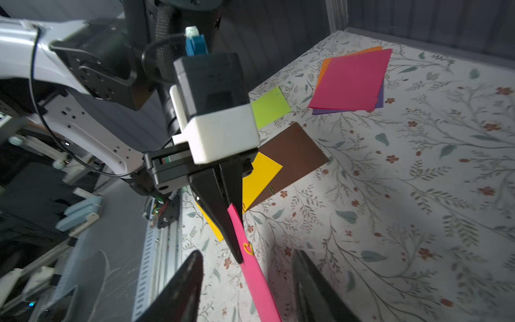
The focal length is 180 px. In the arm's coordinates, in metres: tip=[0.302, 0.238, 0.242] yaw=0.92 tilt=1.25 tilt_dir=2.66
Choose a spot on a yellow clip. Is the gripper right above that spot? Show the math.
Yellow clip: at (245, 245)
Going straight down, the gripper lands at: (324, 308)
Gap right in the image ≈ -0.025 m
Gap up in the image ≈ 0.023 m
Image right, in the arm's axes = (cos(yaw), sin(yaw)) = (cos(0.92), sin(0.92)) = (0.606, 0.796)
Image up, in the arm's axes = (-sin(yaw), cos(yaw)) = (-0.796, 0.606)
Move = gap right × image right + gap up × image up = -0.025 × (0.606, 0.796) + 0.023 × (-0.796, 0.606) = (-0.033, -0.006) m
Goal = tip + move = (0.302, 0.238) + (-0.033, -0.006) = (0.269, 0.232) m
Distance to move = √((-0.033)² + (-0.006)²) = 0.034 m
Lined up (within 0.02 m)? 0.034 ≥ 0.02, so no
